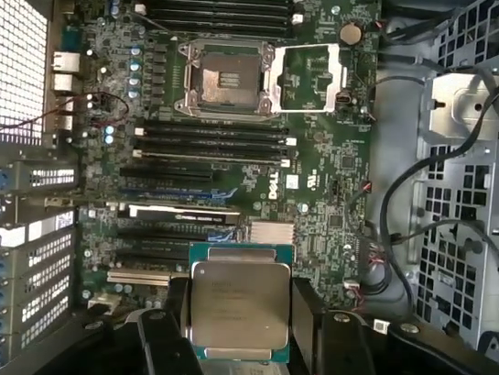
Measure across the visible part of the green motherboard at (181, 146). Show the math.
True span ~ 28.8 cm
Opposite edges: (76, 143), (368, 152)
Span in the image = sqrt((368 - 76)**2 + (152 - 143)**2) = 292 px
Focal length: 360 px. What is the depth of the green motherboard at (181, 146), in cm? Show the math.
Depth = focal length * true span / span in the image = 360 * 28.8 / 292 = 35.5 cm
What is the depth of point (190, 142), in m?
0.353
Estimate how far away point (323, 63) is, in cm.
35.3
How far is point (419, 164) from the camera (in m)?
0.344
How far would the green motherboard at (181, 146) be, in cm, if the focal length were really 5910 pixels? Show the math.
Depth = focal length * true span / span in the image = 5910 * 28.8 / 292 = 582.9 cm
